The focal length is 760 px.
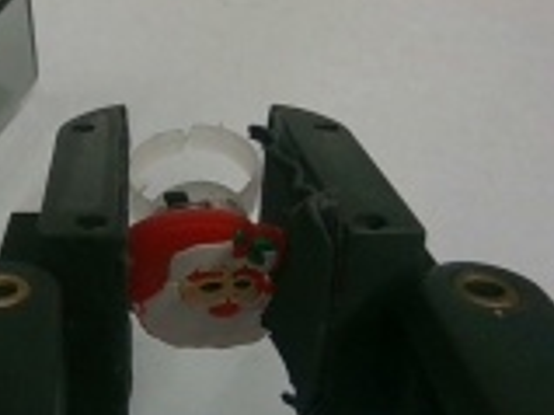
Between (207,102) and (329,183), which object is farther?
(207,102)

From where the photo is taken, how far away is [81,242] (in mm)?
74

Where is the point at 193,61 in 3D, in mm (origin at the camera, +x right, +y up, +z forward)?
(-22, 37, 191)

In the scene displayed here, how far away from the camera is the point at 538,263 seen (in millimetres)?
184

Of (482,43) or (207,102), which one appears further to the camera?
(482,43)

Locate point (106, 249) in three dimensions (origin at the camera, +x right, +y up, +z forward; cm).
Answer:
(-1.7, -0.4, 7.5)

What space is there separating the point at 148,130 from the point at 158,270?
10.4 centimetres

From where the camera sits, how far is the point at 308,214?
83 millimetres

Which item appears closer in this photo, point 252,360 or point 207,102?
point 252,360

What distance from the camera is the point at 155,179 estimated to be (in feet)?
0.32

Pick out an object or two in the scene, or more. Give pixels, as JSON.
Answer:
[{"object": "small toy ring", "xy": [200, 259]}]

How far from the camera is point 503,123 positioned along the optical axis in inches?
7.86

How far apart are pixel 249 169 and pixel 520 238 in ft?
0.34

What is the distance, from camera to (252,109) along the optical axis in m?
0.19

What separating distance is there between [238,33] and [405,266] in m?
0.13

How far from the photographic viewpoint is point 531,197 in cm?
19.2

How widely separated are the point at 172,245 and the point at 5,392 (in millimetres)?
27

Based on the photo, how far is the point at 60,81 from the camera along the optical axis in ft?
0.59
